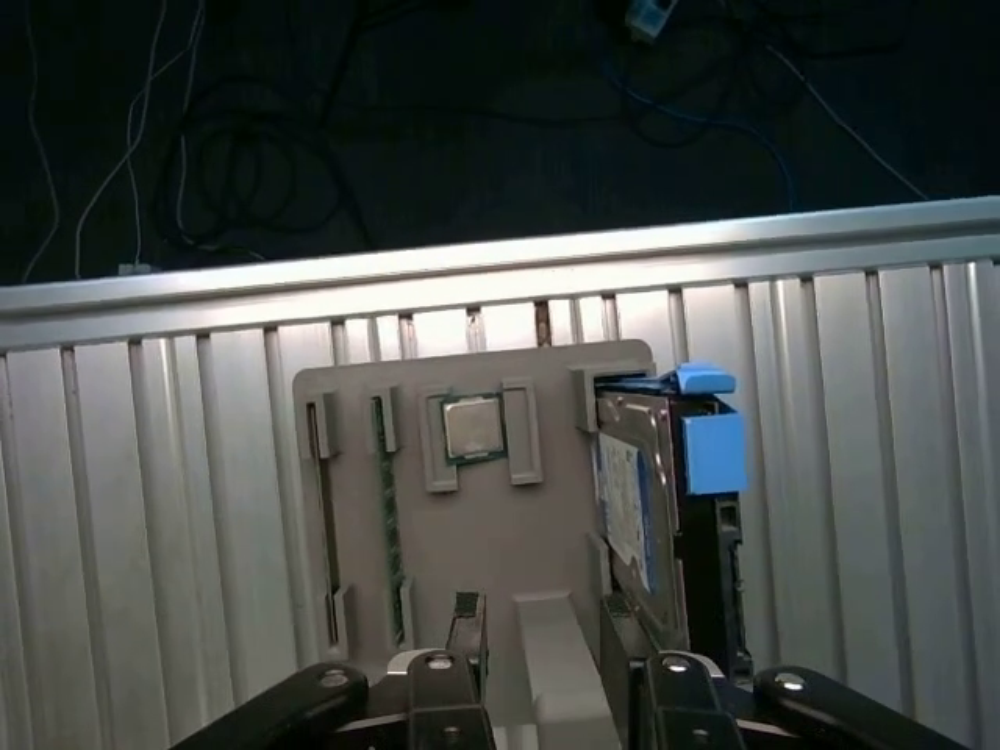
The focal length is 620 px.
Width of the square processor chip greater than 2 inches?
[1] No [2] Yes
1
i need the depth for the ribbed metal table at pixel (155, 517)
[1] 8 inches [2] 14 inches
2
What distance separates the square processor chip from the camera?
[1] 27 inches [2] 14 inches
2
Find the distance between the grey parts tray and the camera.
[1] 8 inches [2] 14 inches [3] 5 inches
2
